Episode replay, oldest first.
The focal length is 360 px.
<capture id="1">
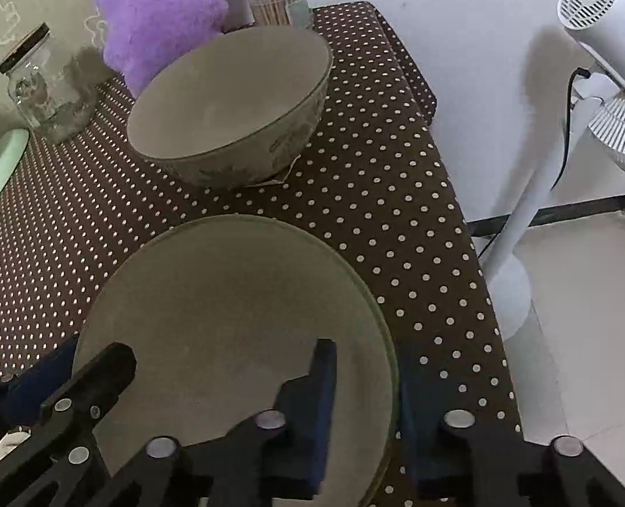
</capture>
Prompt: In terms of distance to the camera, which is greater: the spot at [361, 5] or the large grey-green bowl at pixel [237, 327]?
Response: The spot at [361, 5].

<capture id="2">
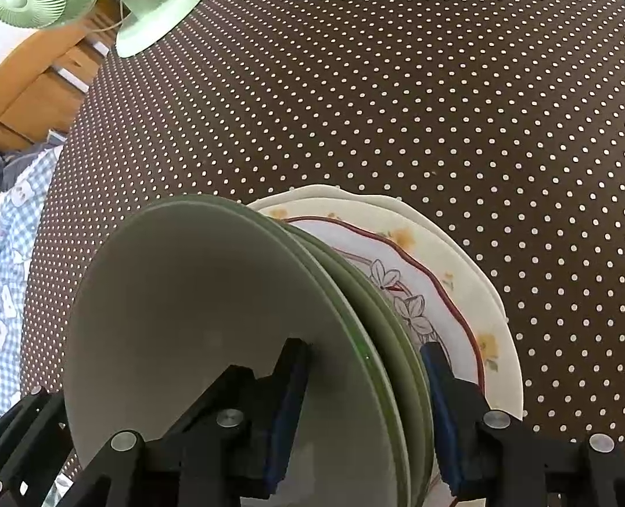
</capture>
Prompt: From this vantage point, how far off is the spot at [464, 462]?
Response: About 6.1 centimetres.

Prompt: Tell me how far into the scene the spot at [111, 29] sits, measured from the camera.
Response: About 49.2 centimetres.

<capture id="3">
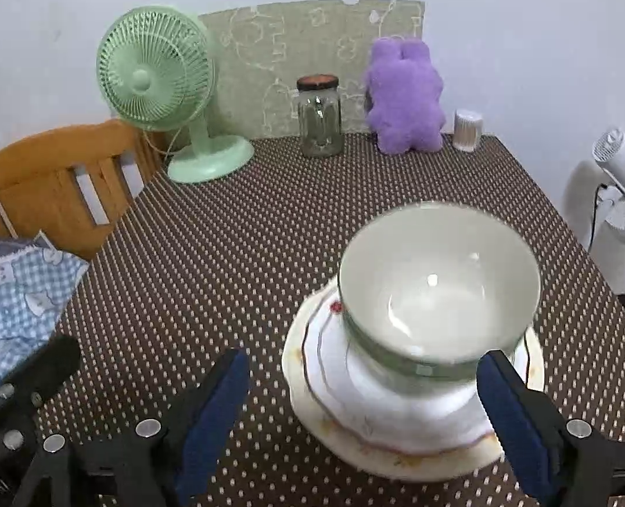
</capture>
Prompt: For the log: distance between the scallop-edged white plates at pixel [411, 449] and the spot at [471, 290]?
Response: About 12.1 centimetres.

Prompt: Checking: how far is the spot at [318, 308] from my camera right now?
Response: About 29.5 centimetres.

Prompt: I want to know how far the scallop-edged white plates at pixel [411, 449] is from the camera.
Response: About 21.7 centimetres.

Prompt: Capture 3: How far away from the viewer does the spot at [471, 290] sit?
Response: About 20.4 centimetres.

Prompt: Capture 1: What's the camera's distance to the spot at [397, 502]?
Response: About 13.0 centimetres.

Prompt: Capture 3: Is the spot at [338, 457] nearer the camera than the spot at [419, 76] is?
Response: Yes.

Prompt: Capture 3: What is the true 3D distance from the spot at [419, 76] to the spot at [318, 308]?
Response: About 48.5 centimetres.

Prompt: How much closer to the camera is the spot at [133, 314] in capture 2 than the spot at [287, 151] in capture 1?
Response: 6.2 centimetres.

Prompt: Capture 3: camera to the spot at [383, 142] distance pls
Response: About 61.6 centimetres.

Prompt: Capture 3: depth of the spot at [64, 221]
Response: About 85.2 centimetres.

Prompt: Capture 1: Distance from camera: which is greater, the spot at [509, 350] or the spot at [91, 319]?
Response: The spot at [509, 350].

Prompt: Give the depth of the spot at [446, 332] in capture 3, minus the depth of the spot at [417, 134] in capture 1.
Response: -3.6 centimetres.

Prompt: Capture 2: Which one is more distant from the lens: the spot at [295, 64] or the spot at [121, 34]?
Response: The spot at [121, 34].

